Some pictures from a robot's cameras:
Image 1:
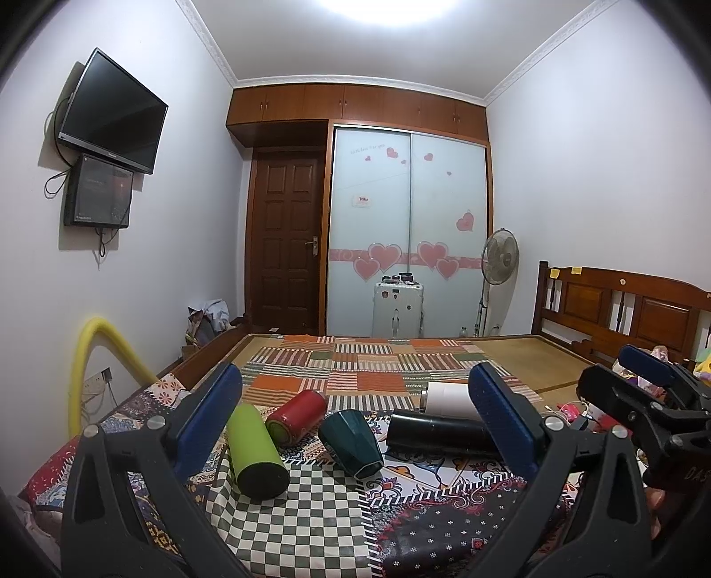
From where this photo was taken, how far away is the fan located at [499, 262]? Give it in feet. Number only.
6.1
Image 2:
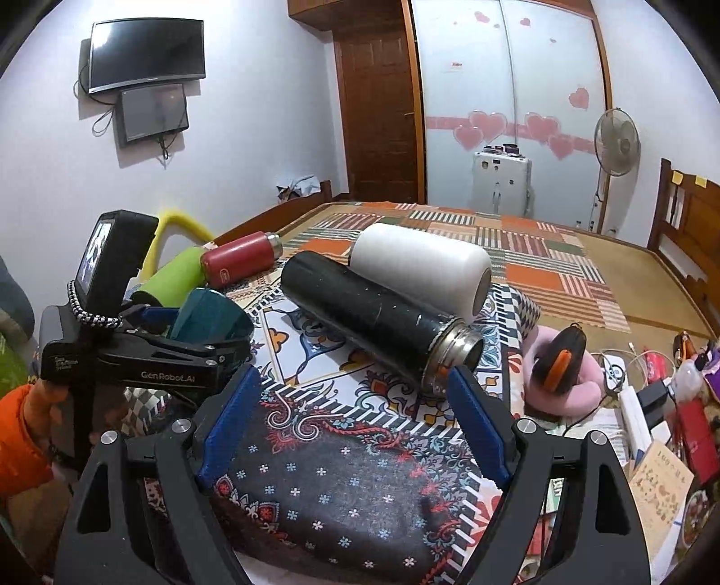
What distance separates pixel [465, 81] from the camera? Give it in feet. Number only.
4.7
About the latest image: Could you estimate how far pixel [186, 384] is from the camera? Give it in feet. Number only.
0.5
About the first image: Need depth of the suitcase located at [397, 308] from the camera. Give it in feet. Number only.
6.6
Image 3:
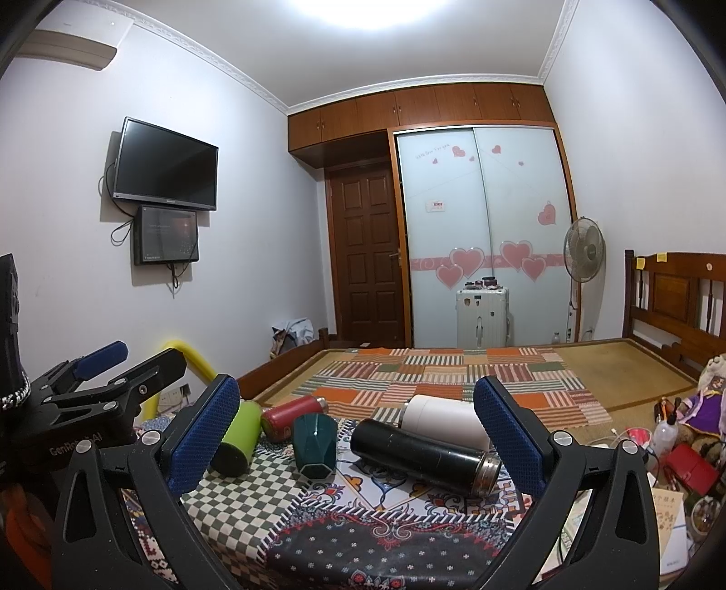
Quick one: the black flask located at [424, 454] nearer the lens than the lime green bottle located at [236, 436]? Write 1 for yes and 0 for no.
1
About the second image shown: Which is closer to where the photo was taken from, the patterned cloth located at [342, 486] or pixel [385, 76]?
patterned cloth located at [342, 486]
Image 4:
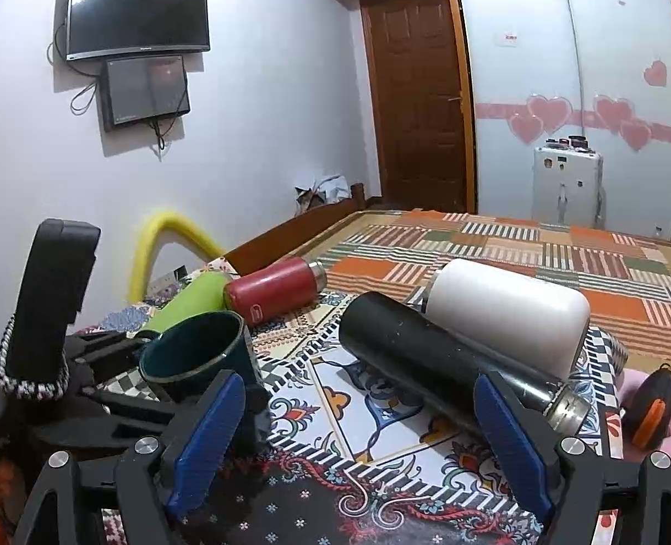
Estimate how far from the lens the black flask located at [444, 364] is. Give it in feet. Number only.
0.7
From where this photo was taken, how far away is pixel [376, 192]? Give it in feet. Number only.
10.1
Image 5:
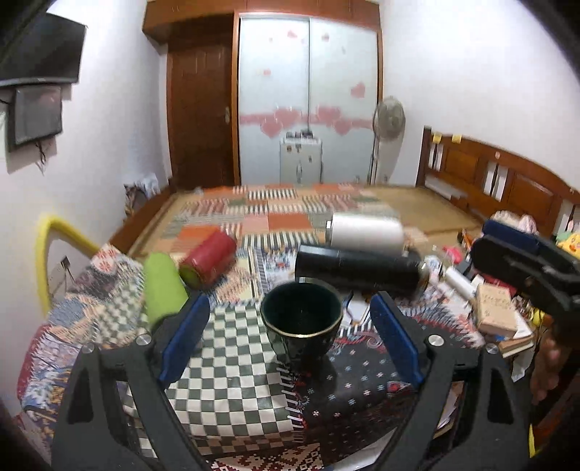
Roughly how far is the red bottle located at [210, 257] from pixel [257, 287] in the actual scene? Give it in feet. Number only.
0.3
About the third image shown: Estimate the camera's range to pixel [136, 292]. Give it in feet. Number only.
3.5
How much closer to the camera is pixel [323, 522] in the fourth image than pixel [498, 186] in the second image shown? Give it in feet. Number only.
4.2
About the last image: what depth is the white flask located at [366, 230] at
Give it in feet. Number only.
1.2
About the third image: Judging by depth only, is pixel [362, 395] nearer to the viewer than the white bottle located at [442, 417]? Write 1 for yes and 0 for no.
0
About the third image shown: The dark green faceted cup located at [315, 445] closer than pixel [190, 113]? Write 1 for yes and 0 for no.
1
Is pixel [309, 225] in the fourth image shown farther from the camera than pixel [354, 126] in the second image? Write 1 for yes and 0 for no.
0
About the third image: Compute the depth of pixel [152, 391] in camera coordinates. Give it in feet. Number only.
0.4
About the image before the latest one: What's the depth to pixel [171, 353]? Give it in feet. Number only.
0.7
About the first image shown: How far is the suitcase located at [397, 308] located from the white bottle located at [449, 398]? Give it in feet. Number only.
5.3
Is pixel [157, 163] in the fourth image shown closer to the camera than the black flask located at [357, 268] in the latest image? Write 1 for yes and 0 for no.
0
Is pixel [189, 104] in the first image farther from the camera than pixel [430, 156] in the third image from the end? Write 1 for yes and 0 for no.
0
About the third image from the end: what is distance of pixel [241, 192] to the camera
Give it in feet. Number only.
6.1
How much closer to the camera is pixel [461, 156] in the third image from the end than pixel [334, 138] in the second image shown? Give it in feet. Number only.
2.0
